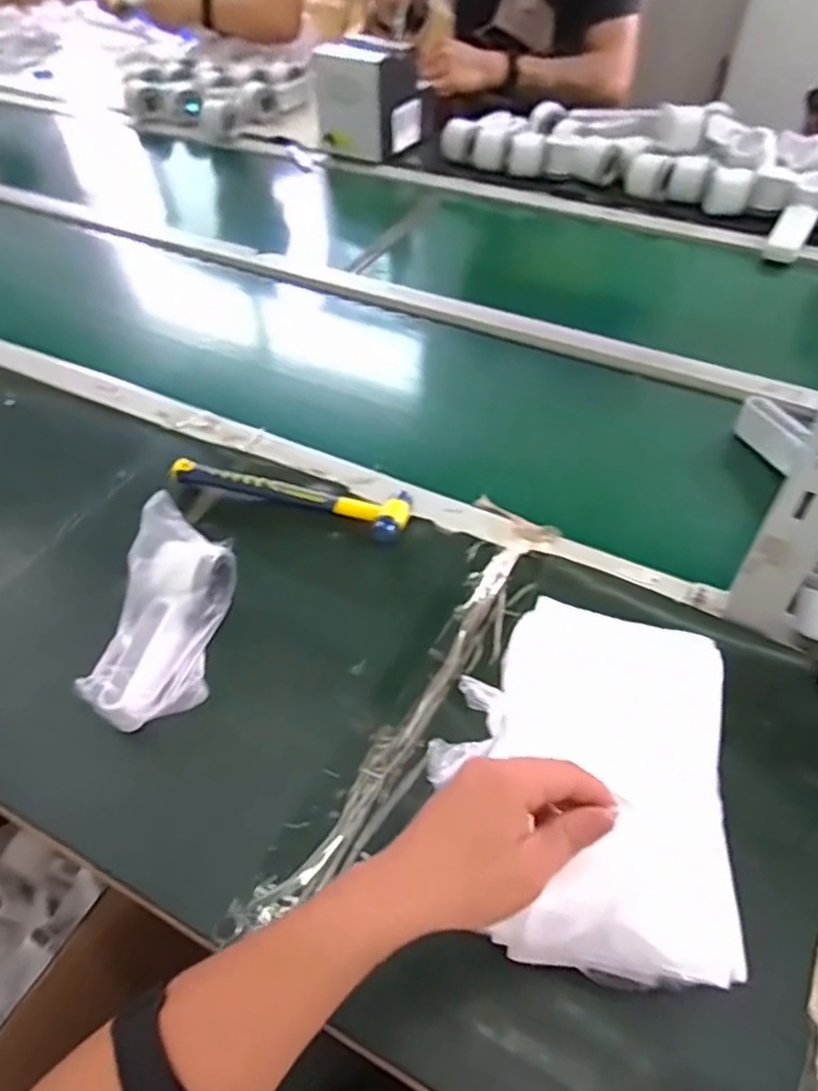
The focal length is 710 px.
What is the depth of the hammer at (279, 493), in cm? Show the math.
Edge pixels: (170, 478), (410, 521)
True size across the view ≈ 24.1 cm
Size in the image = sqrt((410 - 170)^2 + (521 - 478)^2) = 244 px
Depth = focal length * true size / size in the image = 710 * 24.1 / 244 = 70.1 cm
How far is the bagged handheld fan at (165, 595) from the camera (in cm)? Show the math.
Edge pixels: (200, 532), (122, 732)
True size across the view ≈ 17.5 cm
Size in the image = sqrt((200 - 122)^2 + (732 - 532)^2) = 215 px
Depth = focal length * true size / size in the image = 710 * 17.5 / 215 = 57.8 cm
